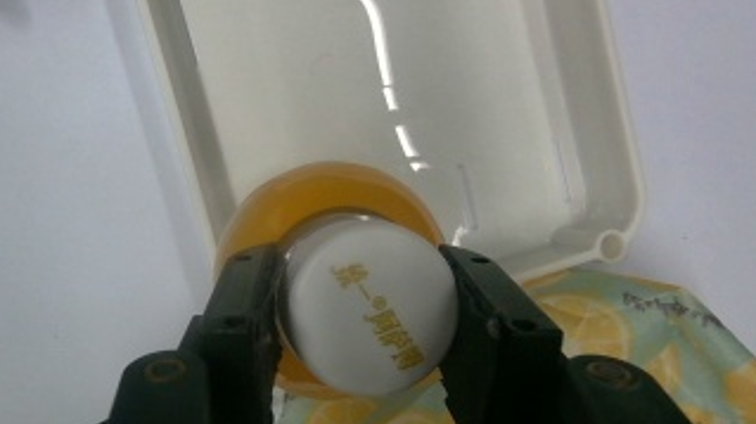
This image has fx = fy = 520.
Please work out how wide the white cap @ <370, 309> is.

3.2 cm

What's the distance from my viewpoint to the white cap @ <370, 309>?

9.2 cm

